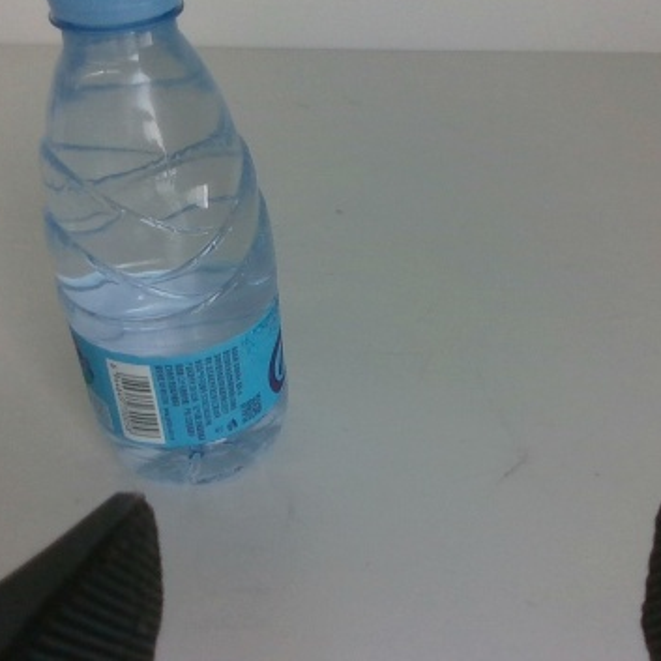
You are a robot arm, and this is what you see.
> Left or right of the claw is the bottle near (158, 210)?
Going by the photo, left.
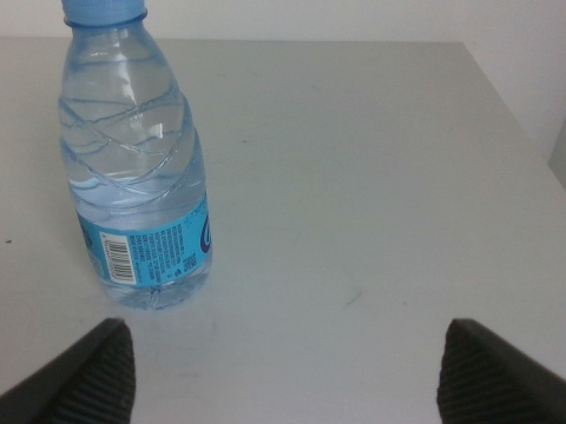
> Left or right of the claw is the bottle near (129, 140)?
Going by the photo, left.
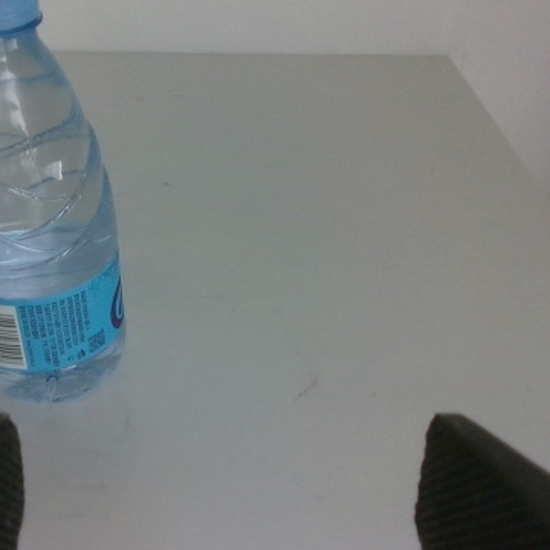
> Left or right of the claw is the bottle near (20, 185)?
Going by the photo, left.
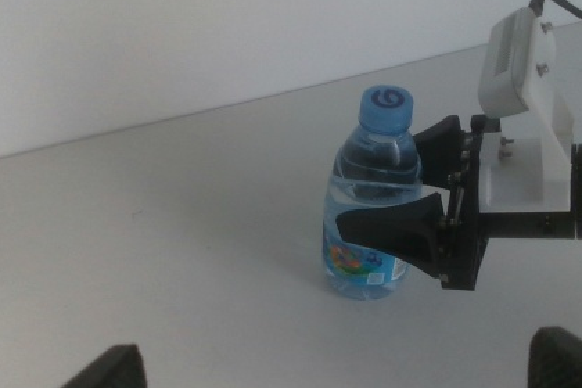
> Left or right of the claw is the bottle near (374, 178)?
Going by the photo, right.
